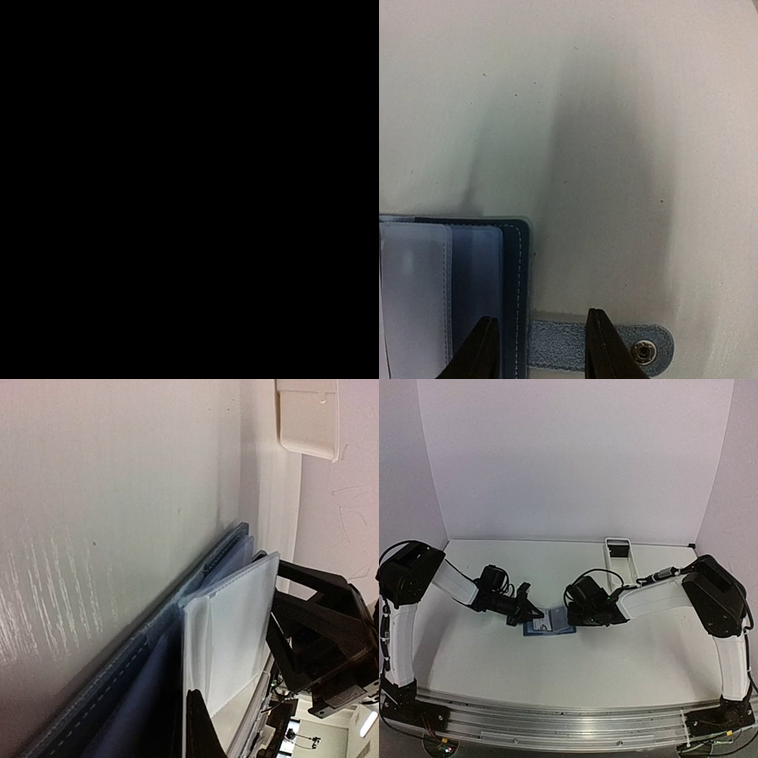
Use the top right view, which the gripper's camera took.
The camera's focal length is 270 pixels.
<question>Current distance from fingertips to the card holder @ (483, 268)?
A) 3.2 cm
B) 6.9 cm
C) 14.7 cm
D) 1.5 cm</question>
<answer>A</answer>
